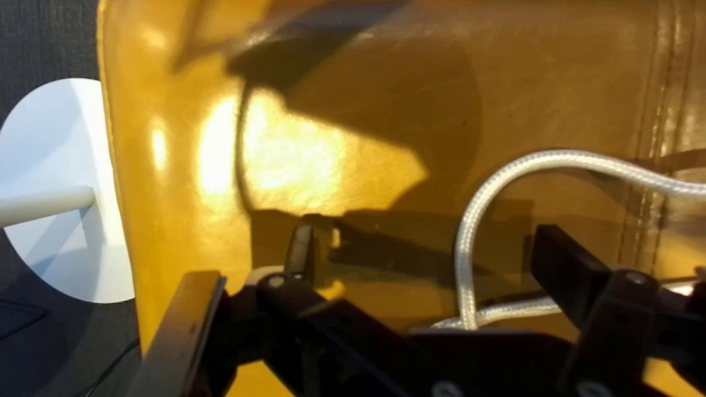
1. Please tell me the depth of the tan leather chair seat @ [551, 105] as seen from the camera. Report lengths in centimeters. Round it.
approximately 15 cm
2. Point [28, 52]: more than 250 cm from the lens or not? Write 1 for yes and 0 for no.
0
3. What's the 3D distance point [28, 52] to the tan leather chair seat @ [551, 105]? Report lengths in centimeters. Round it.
approximately 136 cm
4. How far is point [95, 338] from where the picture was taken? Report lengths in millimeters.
approximately 1192 mm
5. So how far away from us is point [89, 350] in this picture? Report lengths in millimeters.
approximately 1203 mm
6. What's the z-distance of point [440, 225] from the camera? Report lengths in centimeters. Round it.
approximately 17 cm
